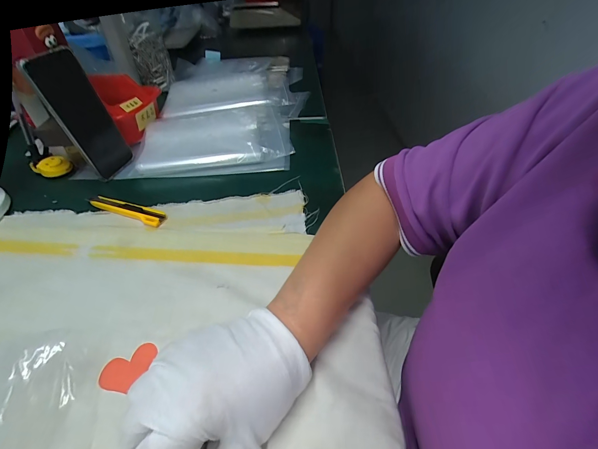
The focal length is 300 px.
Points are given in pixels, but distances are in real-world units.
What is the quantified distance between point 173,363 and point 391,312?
15.89 inches

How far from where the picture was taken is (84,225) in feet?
1.252

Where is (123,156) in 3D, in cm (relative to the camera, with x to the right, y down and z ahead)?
(-29.2, -11.3, 50.2)

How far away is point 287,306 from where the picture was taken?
231 millimetres

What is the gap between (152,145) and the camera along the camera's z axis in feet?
1.638

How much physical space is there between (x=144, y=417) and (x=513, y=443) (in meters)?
0.200

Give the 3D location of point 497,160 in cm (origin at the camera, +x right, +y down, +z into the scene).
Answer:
(13.8, -4.5, 20.9)

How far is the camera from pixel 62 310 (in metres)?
0.286

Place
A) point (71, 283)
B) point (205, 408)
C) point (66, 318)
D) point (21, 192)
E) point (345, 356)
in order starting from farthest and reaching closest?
point (21, 192)
point (71, 283)
point (66, 318)
point (345, 356)
point (205, 408)

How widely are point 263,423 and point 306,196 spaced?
0.283m

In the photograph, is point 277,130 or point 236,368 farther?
point 277,130

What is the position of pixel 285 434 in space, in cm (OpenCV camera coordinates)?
(-0.9, 14.7, 21.0)

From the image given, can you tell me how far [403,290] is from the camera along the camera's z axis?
20.36 inches

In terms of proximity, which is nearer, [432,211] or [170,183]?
[432,211]

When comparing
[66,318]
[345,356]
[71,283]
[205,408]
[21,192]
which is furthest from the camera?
[21,192]

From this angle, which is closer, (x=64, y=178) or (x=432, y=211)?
(x=432, y=211)

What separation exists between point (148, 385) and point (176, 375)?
0.064ft

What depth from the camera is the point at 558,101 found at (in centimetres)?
18.8

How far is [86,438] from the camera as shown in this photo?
0.693ft

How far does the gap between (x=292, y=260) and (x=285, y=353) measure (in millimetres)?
135

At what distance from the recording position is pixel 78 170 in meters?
0.486

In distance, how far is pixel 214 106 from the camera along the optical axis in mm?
618

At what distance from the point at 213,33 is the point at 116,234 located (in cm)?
149.1
